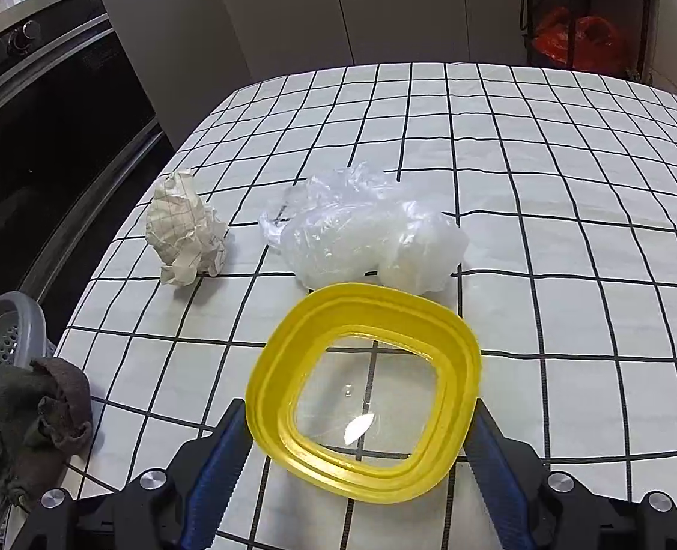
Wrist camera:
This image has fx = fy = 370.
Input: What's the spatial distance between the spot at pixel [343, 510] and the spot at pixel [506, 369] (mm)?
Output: Roughly 90 millimetres in a straight line.
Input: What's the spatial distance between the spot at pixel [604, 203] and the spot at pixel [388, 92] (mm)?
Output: Roughly 245 millimetres in a straight line.
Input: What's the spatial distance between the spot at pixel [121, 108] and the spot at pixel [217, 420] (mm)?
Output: Roughly 730 millimetres in a straight line.
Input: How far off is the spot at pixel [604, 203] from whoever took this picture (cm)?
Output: It's roughly 19 centimetres from the lens.
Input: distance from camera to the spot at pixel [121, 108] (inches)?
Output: Maybe 24 inches.
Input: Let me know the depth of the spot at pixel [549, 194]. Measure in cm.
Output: The depth is 21 centimetres.
